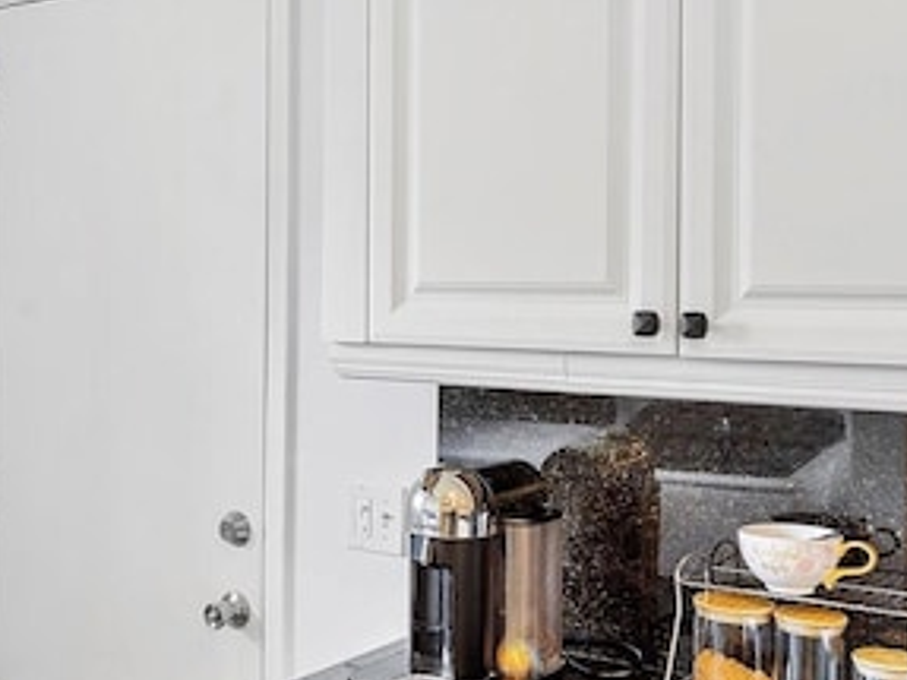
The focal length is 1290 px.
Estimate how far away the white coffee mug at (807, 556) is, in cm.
160.0
